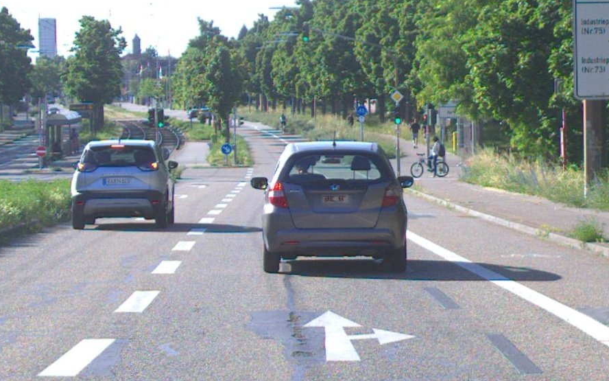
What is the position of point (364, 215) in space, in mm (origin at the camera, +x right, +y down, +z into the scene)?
(667, 280, 26022)

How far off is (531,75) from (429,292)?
4403 cm

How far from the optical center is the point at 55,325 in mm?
18922

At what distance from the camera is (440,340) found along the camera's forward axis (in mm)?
17499

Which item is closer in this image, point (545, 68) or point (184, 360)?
point (184, 360)

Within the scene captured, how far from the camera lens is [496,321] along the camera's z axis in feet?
62.5

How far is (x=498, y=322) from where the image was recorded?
18.8 m

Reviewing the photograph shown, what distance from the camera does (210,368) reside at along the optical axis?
15569 mm

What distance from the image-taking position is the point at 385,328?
61.1ft

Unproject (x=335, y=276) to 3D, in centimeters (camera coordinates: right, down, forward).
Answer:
(32, 91, 2481)

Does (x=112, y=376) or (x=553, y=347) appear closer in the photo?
(x=112, y=376)

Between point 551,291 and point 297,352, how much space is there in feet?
20.9

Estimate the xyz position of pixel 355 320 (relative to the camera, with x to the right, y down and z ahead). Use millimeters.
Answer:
(421, 1065, 19379)

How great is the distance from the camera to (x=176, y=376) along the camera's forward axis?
15098 mm

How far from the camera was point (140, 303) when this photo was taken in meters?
21.4

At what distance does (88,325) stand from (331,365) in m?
3.70

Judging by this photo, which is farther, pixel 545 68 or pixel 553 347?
pixel 545 68

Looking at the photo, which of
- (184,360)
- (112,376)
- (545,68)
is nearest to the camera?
(112,376)

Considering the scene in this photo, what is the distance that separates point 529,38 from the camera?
215 feet

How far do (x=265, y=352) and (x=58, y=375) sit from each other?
2010 mm

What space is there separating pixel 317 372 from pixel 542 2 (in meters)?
51.5

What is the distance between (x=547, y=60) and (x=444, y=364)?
49.4 metres

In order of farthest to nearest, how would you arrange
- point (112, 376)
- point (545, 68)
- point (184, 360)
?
point (545, 68), point (184, 360), point (112, 376)
